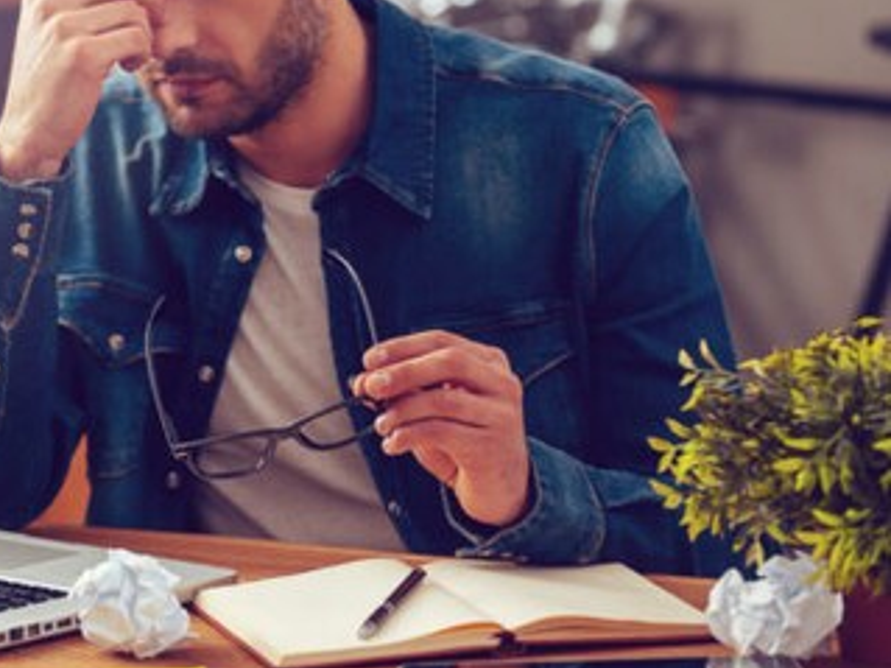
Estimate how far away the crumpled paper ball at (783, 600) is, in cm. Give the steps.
Edge pixels: (705, 608), (843, 607)
True span across the view ≈ 6.8 cm
Apparent span = √((843 − 705)² + (608 − 607)²) = 138 px
Focal length ≈ 4040 px
Distance from the camera = focal length × true span / apparent span = 4040 × 6.8 / 138 = 199.1 cm
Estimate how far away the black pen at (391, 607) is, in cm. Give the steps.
Edge pixels: (422, 567), (360, 638)
True span across the view ≈ 4.8 cm
Apparent span = √((422 − 360)² + (638 − 567)²) = 94 px
Distance from the camera = focal length × true span / apparent span = 4040 × 4.8 / 94 = 206.3 cm
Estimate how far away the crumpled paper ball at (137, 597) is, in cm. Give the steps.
Edge pixels: (74, 608), (186, 608)
True span across the view ≈ 5.6 cm
Apparent span = 186 − 74 = 112 px
Distance from the camera = focal length × true span / apparent span = 4040 × 5.6 / 112 = 202.0 cm
